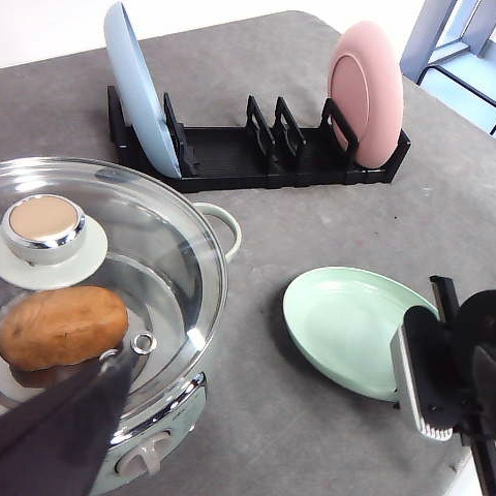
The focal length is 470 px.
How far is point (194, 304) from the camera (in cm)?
39.7
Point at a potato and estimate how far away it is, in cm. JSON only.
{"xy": [66, 326], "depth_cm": 35.8}
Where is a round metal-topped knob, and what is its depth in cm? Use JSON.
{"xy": [43, 226], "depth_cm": 29.6}
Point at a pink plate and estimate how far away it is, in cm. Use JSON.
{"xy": [365, 85], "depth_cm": 62.3}
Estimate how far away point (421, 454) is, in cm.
46.6
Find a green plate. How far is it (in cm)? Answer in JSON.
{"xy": [344, 312], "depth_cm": 55.8}
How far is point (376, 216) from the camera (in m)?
0.693
